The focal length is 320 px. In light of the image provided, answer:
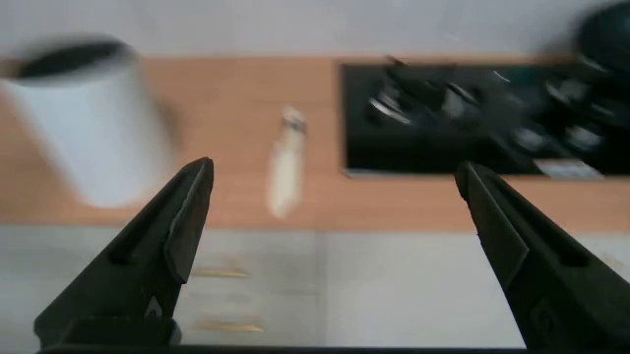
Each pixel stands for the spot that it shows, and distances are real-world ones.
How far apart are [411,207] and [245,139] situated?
33.0 centimetres

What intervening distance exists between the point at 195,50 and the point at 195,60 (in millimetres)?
102

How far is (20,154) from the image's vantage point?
1.935 ft

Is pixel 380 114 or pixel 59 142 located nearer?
pixel 59 142

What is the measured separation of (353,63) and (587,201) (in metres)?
0.578

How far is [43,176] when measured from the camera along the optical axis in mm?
547

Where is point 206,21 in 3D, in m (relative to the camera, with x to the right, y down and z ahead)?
(-0.292, -0.421, 0.874)

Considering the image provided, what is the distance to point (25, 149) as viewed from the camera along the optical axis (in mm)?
602

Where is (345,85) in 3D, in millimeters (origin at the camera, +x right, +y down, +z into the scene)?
(76, -215, 766)

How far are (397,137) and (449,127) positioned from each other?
11.4cm

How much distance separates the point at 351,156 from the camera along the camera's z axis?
0.583m

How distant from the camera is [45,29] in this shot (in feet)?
2.975

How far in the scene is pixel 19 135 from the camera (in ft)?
2.087

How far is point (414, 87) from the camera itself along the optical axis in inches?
28.38

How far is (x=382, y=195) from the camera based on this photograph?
1.699 ft

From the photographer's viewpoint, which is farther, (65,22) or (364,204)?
(65,22)

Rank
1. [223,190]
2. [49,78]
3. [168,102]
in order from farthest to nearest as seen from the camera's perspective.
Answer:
[168,102] → [223,190] → [49,78]

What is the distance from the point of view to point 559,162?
1.871ft

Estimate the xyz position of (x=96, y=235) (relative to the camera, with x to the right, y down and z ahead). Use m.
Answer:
(-0.372, 0.105, 0.549)

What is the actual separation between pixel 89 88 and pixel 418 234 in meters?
0.485

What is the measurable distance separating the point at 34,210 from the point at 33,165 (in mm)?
126

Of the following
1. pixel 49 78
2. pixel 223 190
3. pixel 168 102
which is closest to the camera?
pixel 49 78

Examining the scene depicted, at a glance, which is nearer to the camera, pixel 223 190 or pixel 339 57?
pixel 223 190
